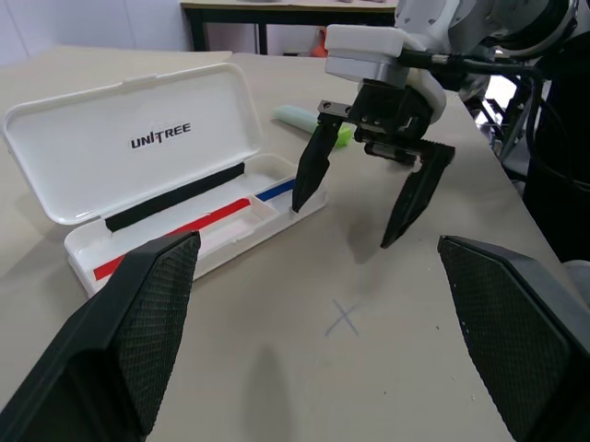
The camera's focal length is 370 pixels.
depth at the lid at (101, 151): 24.8 centimetres.
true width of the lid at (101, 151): 8.1 centimetres.
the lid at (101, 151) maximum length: 17.5 centimetres.
